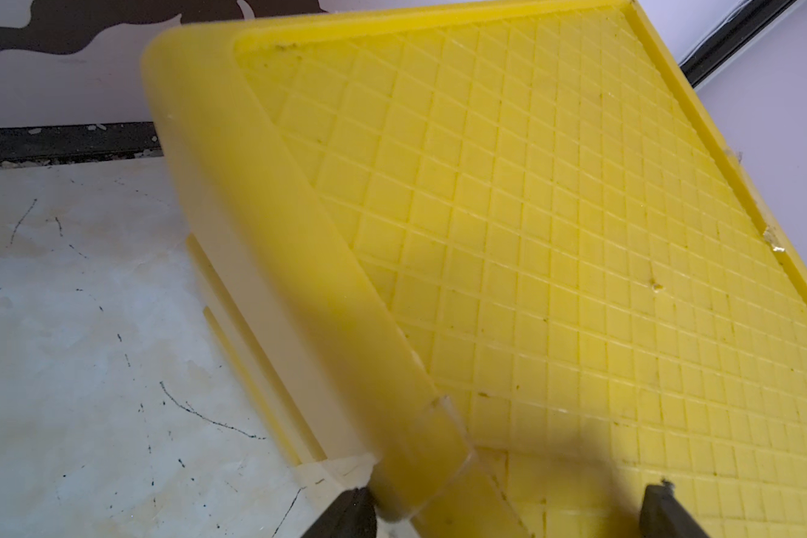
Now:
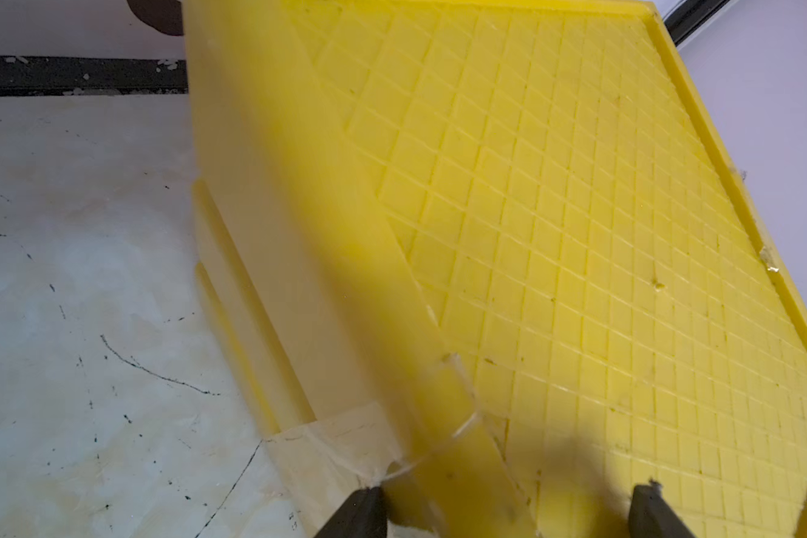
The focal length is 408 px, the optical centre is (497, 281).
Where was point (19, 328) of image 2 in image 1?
[90, 376]
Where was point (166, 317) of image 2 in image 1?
[218, 363]
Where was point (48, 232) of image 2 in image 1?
[118, 285]
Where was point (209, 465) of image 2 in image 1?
[254, 509]
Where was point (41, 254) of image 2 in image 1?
[111, 306]
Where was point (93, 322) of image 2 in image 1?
[154, 369]
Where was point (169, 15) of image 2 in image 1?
hidden
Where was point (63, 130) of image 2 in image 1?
[134, 190]
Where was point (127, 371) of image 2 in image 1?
[182, 416]
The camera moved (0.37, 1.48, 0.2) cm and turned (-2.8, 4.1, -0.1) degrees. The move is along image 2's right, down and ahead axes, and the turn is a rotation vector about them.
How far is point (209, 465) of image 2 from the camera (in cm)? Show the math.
Match in image 1: (254, 509)
Lens distortion: small, but non-square pixels can throw off triangulation
Estimated depth ≈ 22.2 cm
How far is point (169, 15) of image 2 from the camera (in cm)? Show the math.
Match in image 1: hidden, so can't triangulate
Estimated depth ≈ 26.6 cm
